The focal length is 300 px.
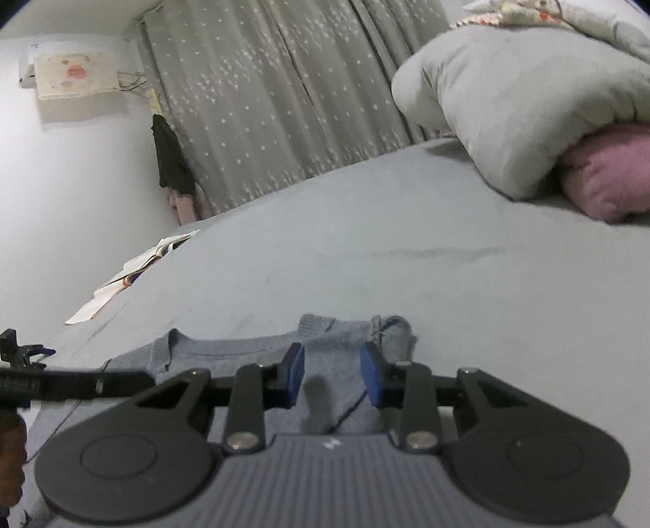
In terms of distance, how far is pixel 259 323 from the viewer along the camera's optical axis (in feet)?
0.92

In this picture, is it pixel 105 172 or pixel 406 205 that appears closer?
pixel 406 205

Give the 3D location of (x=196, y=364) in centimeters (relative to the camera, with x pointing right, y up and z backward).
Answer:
(-11.8, -7.3, -23.7)

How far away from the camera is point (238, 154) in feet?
7.00

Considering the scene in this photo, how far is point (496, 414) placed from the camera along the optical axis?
2.47 inches

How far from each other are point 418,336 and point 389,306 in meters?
0.05

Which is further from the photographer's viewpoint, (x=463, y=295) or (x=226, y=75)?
(x=226, y=75)

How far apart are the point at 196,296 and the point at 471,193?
0.43 m

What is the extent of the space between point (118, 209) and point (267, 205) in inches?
60.19

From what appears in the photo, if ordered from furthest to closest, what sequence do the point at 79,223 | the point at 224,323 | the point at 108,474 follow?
the point at 79,223 > the point at 224,323 > the point at 108,474

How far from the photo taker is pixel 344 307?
25.0 cm

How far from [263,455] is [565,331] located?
162 mm

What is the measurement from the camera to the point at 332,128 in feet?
6.34

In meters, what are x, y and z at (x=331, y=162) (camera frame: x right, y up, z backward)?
(-0.004, 0.839, -2.038)

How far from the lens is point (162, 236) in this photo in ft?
6.93

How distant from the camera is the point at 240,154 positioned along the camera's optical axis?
2131 millimetres

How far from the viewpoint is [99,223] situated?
1570mm

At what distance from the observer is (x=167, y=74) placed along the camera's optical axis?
1865mm

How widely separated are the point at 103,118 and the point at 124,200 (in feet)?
2.47

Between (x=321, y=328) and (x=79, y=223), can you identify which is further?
(x=79, y=223)

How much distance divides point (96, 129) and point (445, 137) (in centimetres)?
235.2

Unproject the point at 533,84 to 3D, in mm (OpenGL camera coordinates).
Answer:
(208, 202, -211)

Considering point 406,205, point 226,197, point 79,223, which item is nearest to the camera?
point 406,205
